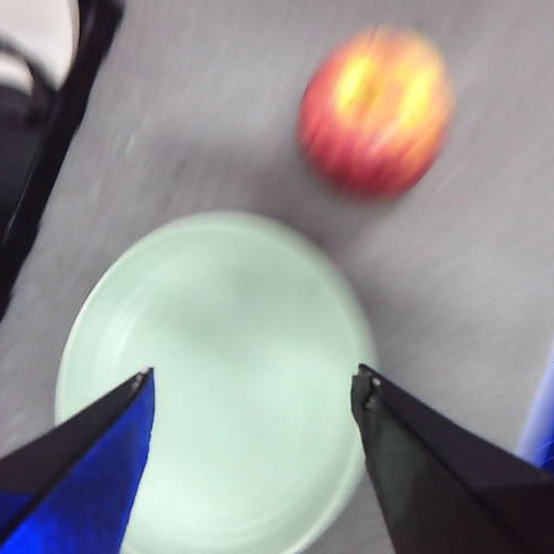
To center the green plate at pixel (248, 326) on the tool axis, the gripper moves 4 mm left and 68 mm down.
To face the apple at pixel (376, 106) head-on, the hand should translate 54 mm right and 61 mm up.
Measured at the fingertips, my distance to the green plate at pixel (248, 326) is 188 mm.
